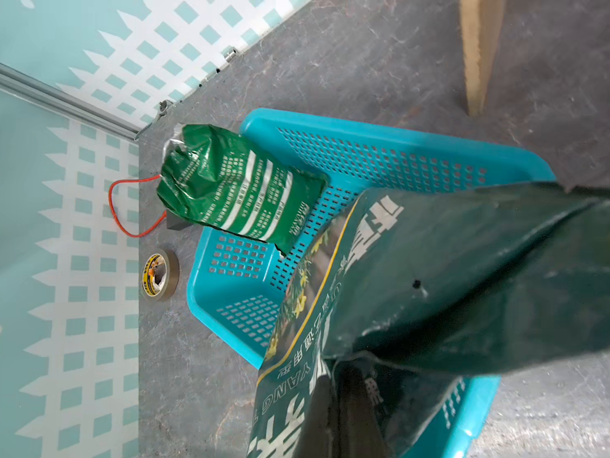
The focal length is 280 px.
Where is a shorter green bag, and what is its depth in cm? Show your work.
Pixel: (227, 187)
Opposite edges: (216, 228), (256, 144)
Size in pixels = √((256 - 216)² + (228 - 144)²) = 93 px
Real size ≈ 10.8 cm
Depth = focal length × real size / size in pixels = 280 × 10.8 / 93 = 32.5 cm
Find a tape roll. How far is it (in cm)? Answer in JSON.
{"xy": [161, 268], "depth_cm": 56.5}
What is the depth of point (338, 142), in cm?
31.3
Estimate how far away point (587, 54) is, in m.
0.289
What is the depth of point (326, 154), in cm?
35.7
